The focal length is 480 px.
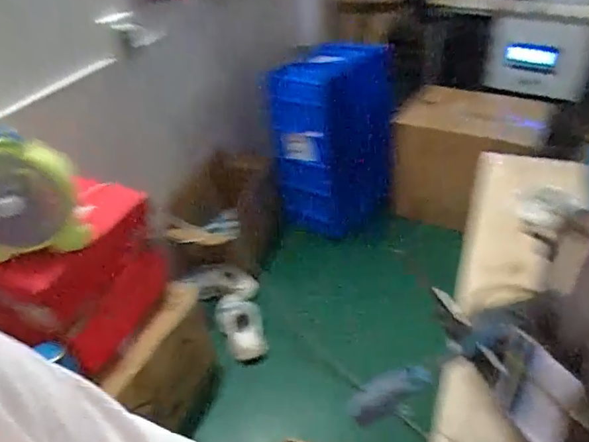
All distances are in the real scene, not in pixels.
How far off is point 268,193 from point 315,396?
2.027 feet

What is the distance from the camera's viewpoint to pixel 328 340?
1334 mm

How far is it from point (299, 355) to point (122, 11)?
984 mm

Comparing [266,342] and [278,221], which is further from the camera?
[278,221]

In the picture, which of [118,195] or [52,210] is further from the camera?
[118,195]

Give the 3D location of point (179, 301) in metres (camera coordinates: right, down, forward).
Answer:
(-0.280, 0.197, 1.179)

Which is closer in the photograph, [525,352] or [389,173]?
[525,352]

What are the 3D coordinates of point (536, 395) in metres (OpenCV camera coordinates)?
(0.189, 0.137, 0.374)

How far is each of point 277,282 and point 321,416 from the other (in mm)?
427

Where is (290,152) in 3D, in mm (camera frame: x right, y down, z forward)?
(-12, -208, 1466)

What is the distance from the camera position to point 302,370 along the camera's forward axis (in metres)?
1.333

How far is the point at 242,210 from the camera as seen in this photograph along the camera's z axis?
5.179 ft

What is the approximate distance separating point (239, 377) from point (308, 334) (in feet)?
0.744

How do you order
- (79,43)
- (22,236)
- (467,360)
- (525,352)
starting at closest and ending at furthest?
(525,352)
(467,360)
(22,236)
(79,43)

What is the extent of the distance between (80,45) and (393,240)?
100.8 cm

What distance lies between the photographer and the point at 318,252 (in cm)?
148.9

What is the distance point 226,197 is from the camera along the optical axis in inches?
63.78

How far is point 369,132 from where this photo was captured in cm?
118.3

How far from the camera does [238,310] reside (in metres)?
1.405

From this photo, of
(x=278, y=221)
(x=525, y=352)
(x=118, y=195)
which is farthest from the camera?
(x=278, y=221)

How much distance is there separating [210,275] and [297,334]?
13.86 inches

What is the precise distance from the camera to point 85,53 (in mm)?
1287

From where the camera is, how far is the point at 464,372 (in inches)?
18.13
